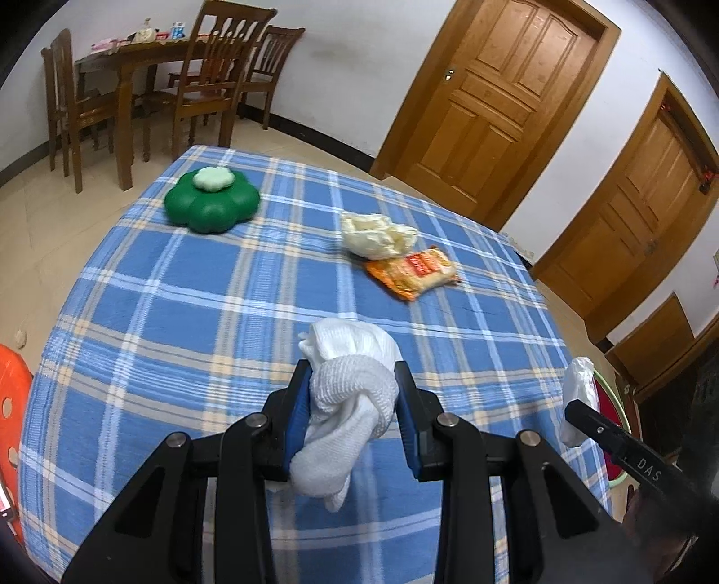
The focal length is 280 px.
What is the 3D position of the orange snack wrapper relative to the camera, given as x, y, z in cm with axes x right, y down, z forward?
=> (5.1, -2.1, 24.6)
